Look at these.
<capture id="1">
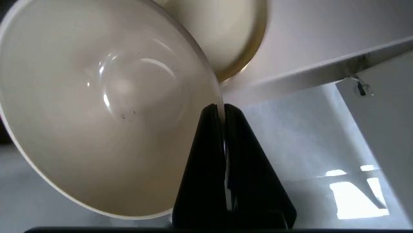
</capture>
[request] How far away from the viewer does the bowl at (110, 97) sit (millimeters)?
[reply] 188mm
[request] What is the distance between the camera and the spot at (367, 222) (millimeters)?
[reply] 547mm
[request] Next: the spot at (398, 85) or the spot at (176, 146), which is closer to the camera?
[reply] The spot at (176, 146)
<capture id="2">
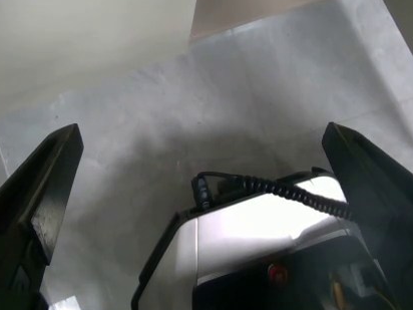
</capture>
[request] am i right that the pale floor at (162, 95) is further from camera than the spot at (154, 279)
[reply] Yes
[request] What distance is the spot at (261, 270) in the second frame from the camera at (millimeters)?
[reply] 504mm
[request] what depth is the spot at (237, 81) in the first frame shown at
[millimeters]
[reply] 233mm
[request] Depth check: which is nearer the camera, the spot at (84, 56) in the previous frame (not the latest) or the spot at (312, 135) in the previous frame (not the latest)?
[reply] The spot at (84, 56) in the previous frame (not the latest)
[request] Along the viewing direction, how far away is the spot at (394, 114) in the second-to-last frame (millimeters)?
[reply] 273mm
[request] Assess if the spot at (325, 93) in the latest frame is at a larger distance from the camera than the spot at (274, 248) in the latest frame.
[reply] Yes
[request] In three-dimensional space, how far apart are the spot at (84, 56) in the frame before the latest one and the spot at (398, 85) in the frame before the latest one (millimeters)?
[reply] 324mm
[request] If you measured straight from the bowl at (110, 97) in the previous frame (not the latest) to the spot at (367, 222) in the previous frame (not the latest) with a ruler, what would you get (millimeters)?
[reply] 681mm
